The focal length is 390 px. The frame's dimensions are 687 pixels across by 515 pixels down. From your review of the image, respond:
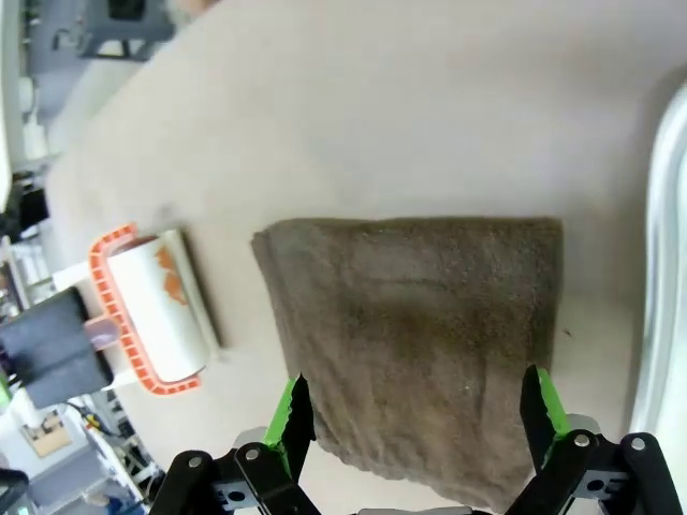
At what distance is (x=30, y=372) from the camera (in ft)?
0.80

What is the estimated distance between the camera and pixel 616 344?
5.16 inches

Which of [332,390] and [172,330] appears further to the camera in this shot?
[172,330]

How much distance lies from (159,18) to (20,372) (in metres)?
1.69

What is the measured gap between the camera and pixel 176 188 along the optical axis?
276 millimetres

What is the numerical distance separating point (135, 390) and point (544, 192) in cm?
60.9

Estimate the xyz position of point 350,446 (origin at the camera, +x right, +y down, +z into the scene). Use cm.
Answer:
(0.8, 11.5, 23.7)

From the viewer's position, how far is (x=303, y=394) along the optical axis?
0.13 m

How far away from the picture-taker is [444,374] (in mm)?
178

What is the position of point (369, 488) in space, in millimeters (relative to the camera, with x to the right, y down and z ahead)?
(24, 165, 263)

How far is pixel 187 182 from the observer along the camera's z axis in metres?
0.27

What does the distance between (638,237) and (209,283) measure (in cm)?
27.3

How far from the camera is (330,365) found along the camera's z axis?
0.733ft

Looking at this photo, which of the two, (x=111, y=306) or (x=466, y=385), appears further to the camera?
(x=111, y=306)

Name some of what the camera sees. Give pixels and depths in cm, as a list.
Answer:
- cloth (429, 343): 17.9 cm

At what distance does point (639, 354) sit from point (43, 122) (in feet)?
13.81

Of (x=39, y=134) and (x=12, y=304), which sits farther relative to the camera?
(x=39, y=134)

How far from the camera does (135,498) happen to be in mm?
1778
